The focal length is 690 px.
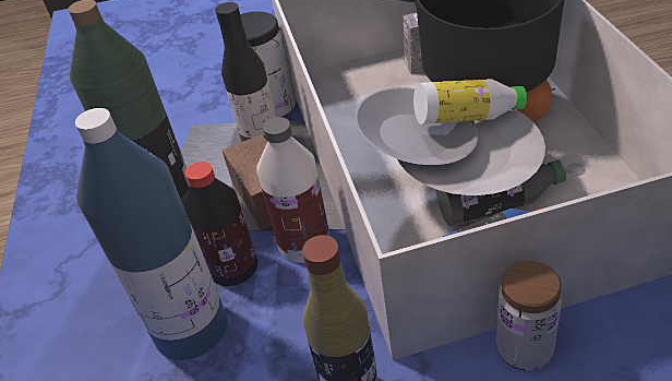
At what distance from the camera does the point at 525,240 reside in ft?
2.217

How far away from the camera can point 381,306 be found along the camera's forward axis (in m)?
0.723

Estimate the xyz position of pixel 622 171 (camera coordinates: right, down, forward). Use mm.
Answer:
(388, -25, 914)

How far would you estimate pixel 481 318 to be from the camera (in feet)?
2.442

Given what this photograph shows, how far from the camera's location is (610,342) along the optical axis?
73.2 centimetres

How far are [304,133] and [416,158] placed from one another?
267 millimetres

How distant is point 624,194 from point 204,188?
0.446m

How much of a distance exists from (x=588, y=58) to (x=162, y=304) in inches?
25.82

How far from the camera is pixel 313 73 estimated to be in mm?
1183

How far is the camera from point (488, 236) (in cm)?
65.7

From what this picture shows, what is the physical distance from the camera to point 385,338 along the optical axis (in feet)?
2.511

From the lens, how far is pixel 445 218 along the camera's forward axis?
0.885 m

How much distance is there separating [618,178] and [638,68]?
153mm

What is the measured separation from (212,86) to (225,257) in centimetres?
45.8

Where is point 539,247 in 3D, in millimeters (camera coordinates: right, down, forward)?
(206, 58, 688)

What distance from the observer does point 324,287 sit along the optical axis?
0.587 meters

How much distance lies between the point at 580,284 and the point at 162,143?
52.9 centimetres

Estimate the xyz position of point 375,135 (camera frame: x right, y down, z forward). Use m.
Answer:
(0.050, -0.069, 0.869)
